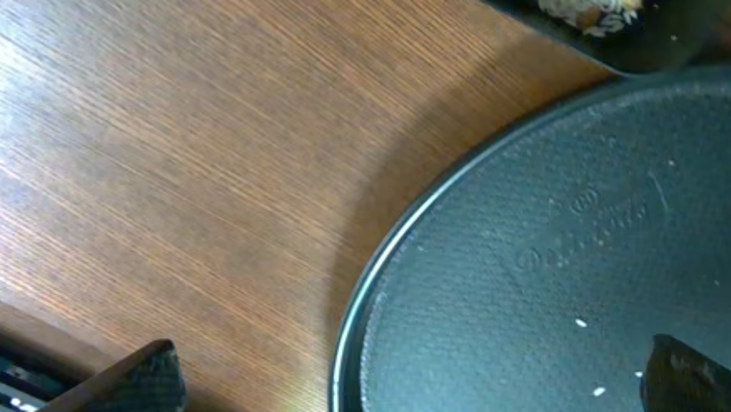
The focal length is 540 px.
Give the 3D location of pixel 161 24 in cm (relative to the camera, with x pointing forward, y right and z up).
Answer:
(23.0, -8.4, 7.6)

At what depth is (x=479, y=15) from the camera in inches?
8.80

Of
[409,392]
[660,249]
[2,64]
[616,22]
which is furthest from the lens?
[409,392]

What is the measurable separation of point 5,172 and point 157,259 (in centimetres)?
7.6

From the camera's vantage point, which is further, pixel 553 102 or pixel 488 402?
pixel 488 402

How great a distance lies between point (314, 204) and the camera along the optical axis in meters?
0.263

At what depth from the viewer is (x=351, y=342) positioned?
281 millimetres

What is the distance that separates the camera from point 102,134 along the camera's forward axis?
0.822ft

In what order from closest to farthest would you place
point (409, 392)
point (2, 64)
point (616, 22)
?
point (616, 22)
point (2, 64)
point (409, 392)

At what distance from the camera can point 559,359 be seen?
29.7 centimetres

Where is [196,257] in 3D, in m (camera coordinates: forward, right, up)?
(0.276, -0.082, -0.025)

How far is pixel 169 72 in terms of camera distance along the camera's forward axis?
0.781 ft

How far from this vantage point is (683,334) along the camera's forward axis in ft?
0.946

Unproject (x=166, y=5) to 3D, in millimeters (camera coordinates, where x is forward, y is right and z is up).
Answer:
(227, -82, 83)

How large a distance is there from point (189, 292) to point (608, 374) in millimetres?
233

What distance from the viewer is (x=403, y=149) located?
0.250m

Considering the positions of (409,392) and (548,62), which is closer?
(548,62)

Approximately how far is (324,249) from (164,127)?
9.2 centimetres

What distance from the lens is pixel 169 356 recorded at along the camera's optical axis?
0.096 m

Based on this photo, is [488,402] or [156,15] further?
[488,402]

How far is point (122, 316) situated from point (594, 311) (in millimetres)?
246

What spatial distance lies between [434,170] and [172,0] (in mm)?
134

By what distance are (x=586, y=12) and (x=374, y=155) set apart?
0.366 feet
